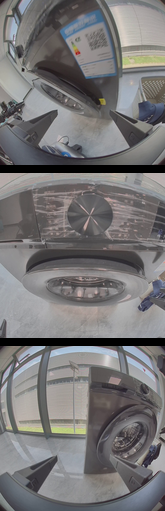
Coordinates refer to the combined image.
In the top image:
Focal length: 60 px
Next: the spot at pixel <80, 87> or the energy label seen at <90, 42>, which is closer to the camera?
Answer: the energy label seen at <90, 42>
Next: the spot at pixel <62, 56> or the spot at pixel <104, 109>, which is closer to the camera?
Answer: the spot at pixel <62, 56>
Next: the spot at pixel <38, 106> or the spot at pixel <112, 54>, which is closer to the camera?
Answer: the spot at pixel <112, 54>
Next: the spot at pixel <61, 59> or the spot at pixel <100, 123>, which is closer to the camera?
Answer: the spot at pixel <61, 59>
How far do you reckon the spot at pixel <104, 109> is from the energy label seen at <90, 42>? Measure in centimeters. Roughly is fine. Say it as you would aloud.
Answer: twenty-eight centimetres
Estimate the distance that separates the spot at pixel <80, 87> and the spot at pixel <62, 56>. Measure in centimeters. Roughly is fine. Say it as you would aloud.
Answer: nine centimetres
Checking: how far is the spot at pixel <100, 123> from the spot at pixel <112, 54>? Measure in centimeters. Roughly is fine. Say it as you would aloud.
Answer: sixty-six centimetres
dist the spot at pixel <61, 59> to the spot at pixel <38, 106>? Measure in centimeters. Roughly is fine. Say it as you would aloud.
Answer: one hundred seventy-two centimetres
